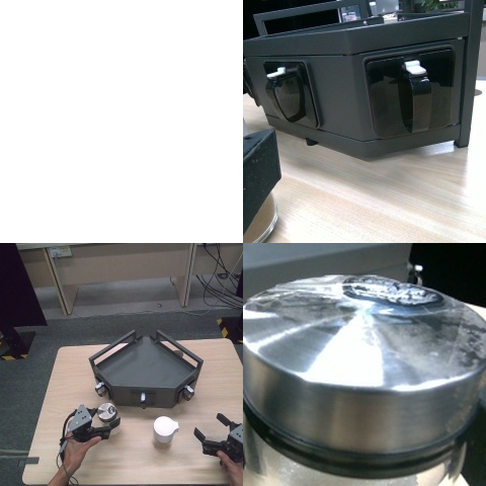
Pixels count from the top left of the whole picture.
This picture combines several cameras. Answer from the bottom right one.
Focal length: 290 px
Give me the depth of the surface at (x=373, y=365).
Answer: 2 inches
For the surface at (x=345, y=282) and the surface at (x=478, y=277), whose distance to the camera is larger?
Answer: the surface at (x=478, y=277)
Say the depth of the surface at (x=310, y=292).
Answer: 3 inches
